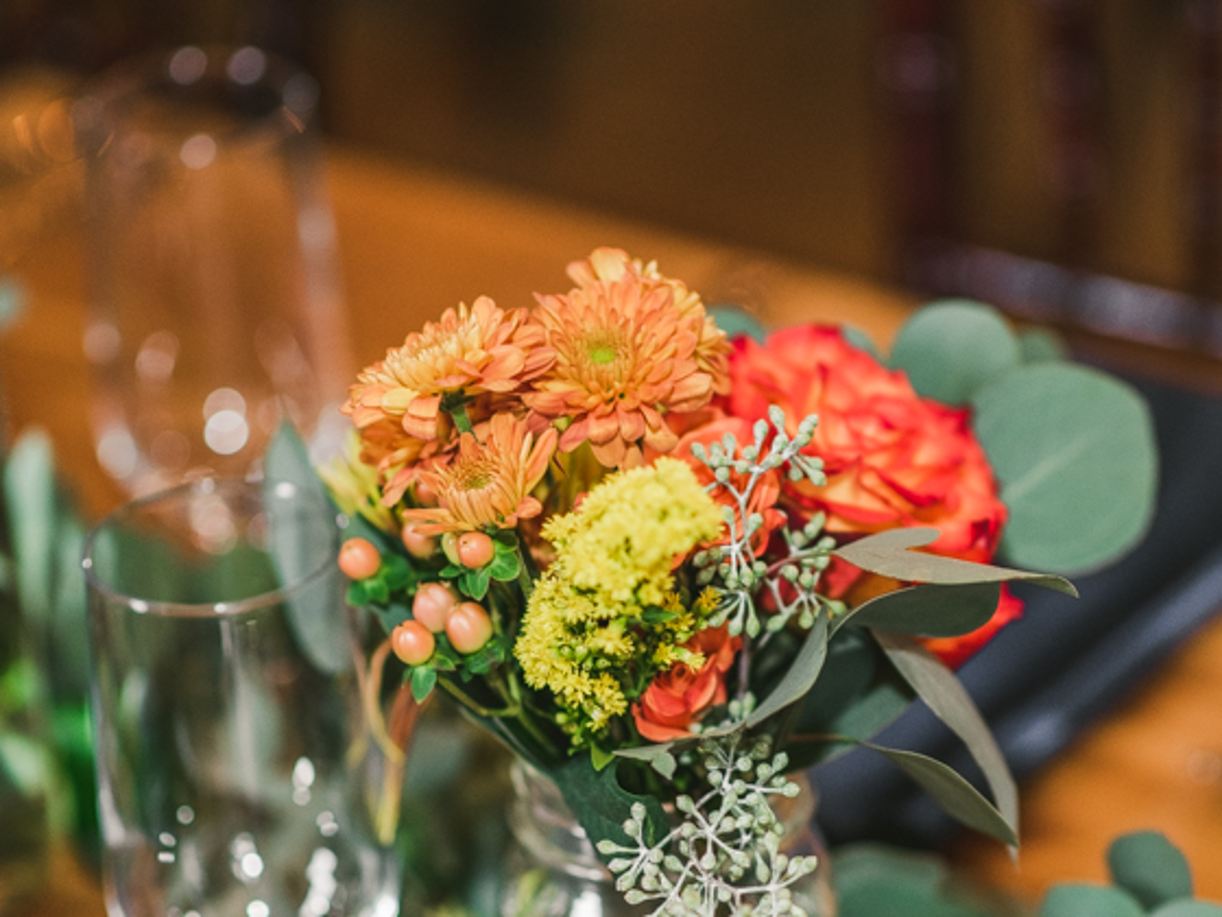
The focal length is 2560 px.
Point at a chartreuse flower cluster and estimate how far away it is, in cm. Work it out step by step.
Pixel: (614, 594)
Edges: (561, 728), (671, 461)
Apparent span = sqrt((671 - 561)^2 + (728 - 461)^2) = 289 px
Physical span ≈ 5.9 cm
Depth = focal length * physical span / apparent span = 2560 * 5.9 / 289 = 52.3 cm
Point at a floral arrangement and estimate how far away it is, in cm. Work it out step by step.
Pixel: (719, 557)
Edges: (345, 570), (1144, 525)
Apparent span = sqrt((1144 - 345)^2 + (570 - 525)^2) = 800 px
Physical span ≈ 17.3 cm
Depth = focal length * physical span / apparent span = 2560 * 17.3 / 800 = 55.4 cm
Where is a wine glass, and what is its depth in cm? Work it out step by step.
Pixel: (208, 265)
Edges: (195, 46), (217, 474)
Apparent span = sqrt((217 - 195)^2 + (474 - 46)^2) = 429 px
Physical span ≈ 15.5 cm
Depth = focal length * physical span / apparent span = 2560 * 15.5 / 429 = 92.5 cm
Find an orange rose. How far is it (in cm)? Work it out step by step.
Pixel: (876, 457)
Edges: (771, 339), (1015, 614)
Apparent span = sqrt((1015 - 771)^2 + (614 - 339)^2) = 368 px
Physical span ≈ 8.2 cm
Depth = focal length * physical span / apparent span = 2560 * 8.2 / 368 = 57.0 cm
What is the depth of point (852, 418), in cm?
56.8
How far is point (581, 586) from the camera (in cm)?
51.9
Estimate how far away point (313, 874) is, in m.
0.647
